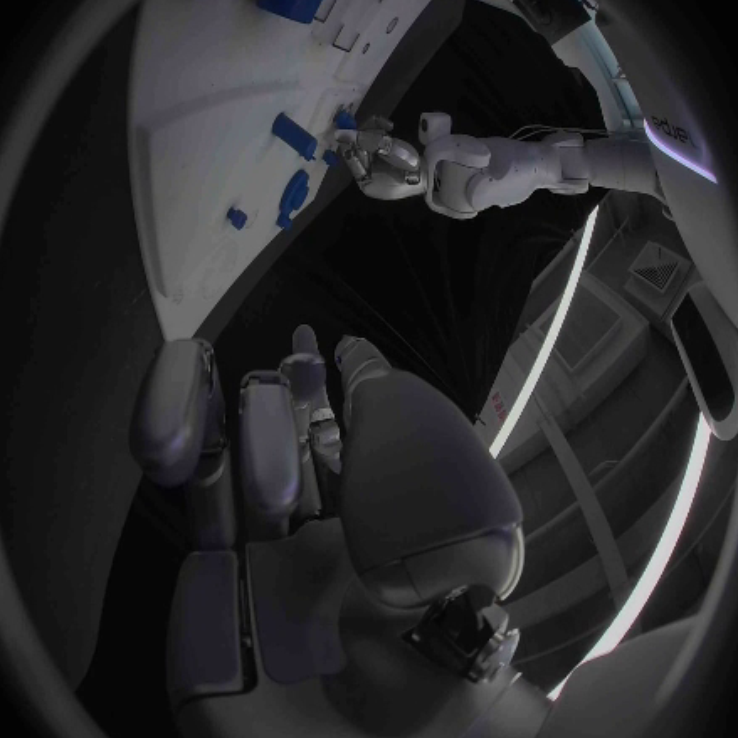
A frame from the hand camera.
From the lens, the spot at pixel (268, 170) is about 172 mm away.
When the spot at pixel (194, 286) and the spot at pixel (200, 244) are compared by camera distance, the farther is the spot at pixel (194, 286).
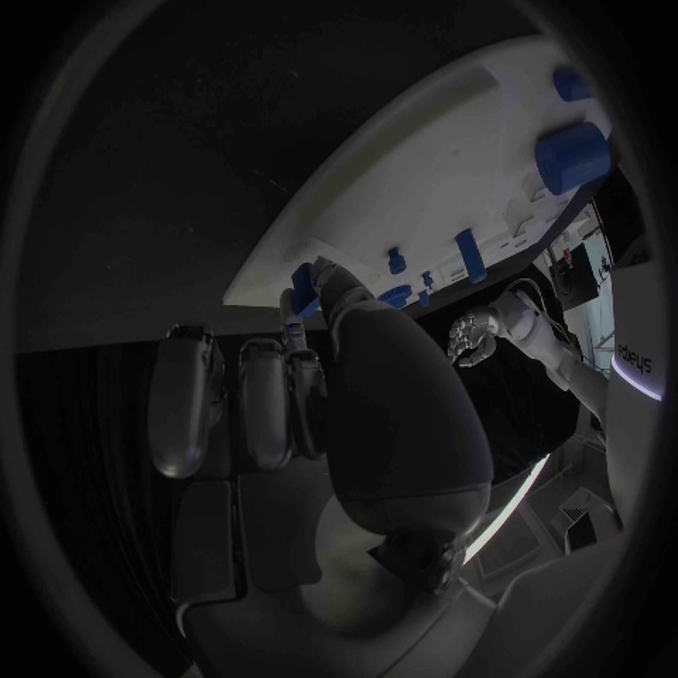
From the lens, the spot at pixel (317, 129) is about 66 mm away.
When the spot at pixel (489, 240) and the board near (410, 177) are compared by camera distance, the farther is the spot at pixel (489, 240).
